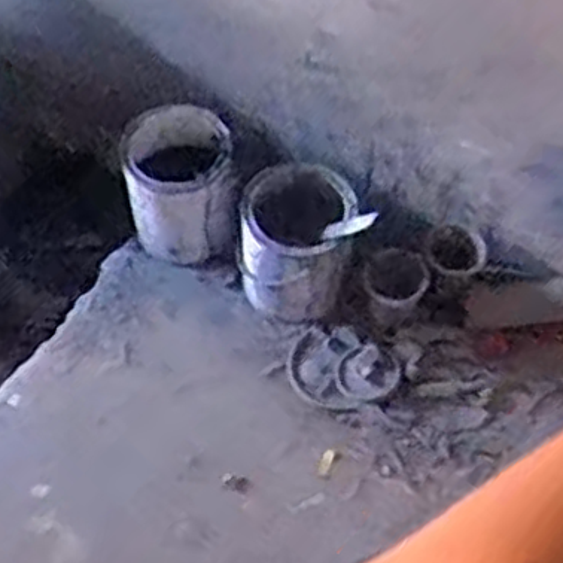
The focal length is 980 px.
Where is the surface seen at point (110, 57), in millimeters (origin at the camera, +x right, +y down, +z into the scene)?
(-317, -414, 1881)

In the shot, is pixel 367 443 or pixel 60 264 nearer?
pixel 367 443

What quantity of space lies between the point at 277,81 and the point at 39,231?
58.8cm

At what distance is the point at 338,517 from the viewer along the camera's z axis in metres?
1.498

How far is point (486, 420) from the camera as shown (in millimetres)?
1641

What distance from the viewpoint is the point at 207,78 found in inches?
71.52

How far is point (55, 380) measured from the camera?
1.576 m

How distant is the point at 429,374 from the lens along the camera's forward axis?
1642 millimetres

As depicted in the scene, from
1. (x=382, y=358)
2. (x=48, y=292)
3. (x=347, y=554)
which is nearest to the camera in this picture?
(x=347, y=554)

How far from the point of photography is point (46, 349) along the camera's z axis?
1.658 m

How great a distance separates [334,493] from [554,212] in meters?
0.570

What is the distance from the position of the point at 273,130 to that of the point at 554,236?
1.603ft

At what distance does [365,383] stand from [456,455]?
18.7 centimetres

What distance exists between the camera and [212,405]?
1.566 m

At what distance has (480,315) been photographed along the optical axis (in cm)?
168.0

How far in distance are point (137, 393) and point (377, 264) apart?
0.440 m

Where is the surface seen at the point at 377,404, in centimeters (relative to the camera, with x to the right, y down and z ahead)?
(15.7, 20.0, 159.2)

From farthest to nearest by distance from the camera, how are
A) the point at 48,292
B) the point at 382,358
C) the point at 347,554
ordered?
the point at 48,292 → the point at 382,358 → the point at 347,554

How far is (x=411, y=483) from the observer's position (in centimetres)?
154.5

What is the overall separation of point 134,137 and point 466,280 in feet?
1.965

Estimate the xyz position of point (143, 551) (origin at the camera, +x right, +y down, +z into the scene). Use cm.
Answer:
(-21.0, 41.1, 146.7)

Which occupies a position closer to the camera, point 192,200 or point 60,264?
point 192,200

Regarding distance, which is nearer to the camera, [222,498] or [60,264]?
[222,498]
